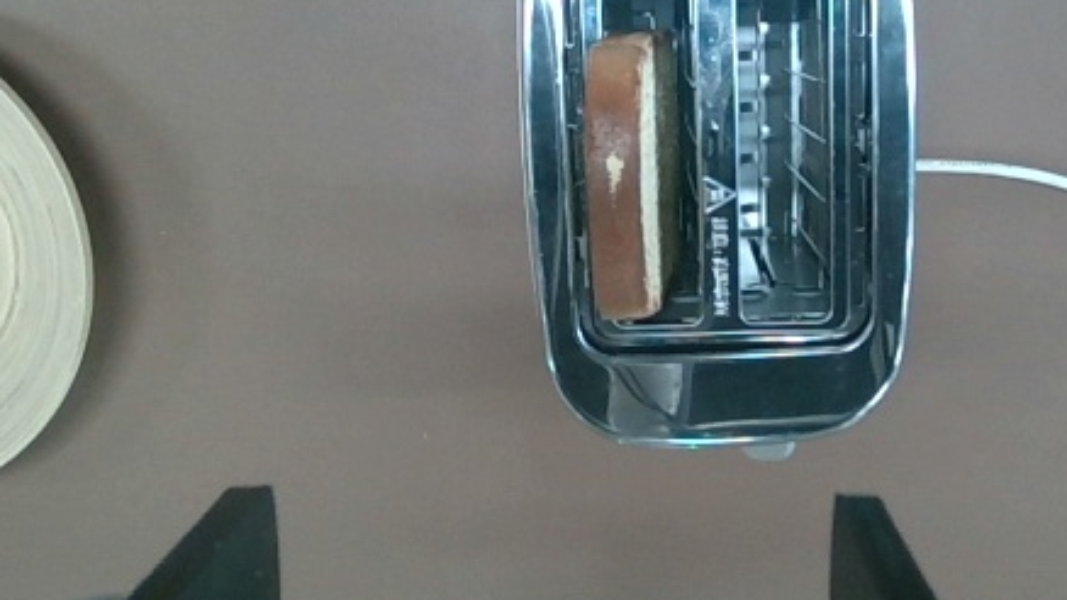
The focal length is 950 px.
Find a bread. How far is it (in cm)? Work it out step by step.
Location: (629, 81)
Edges: (632, 35), (632, 318)
Apparent size = 318 - 35 = 283 px
Physical size ≈ 10.2 cm
Depth = focal length * physical size / apparent size = 950 * 10.2 / 283 = 34.2 cm
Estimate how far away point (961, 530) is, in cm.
58.5
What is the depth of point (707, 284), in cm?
37.8
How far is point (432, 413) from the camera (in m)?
0.583
